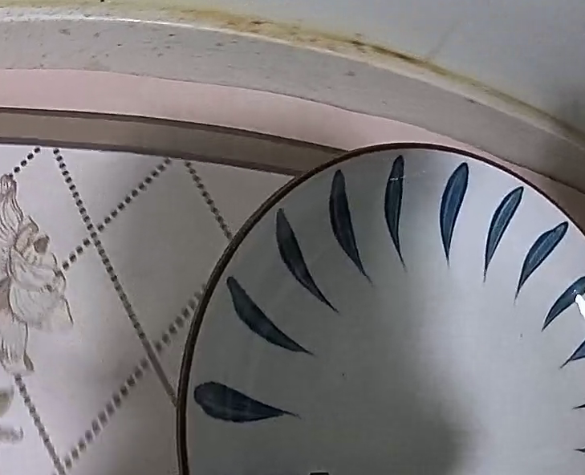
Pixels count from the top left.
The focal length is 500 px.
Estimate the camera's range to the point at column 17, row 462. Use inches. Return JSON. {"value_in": 6.9}
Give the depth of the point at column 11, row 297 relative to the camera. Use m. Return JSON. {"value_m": 0.207}
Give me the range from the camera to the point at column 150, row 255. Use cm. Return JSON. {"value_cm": 23.5}
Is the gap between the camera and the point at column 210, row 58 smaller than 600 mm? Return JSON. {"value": true}
